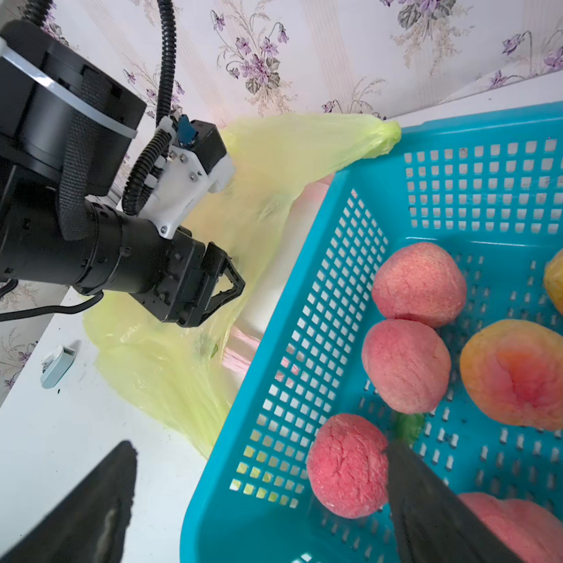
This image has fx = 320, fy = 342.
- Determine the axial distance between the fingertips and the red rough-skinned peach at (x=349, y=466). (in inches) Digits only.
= 3.0
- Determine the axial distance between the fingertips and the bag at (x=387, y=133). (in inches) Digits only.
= 8.4
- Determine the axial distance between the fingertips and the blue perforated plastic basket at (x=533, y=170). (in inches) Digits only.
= 7.5
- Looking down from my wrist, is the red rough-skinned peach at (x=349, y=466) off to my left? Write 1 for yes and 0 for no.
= 0
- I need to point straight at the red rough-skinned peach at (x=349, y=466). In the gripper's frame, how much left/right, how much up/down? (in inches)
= right: 2.4 and down: 4.5
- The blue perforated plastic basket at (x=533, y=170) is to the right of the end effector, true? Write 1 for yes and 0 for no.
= 1
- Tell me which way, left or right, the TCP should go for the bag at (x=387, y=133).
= right
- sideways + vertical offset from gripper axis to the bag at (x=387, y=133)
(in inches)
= right: 4.1 and up: 2.9
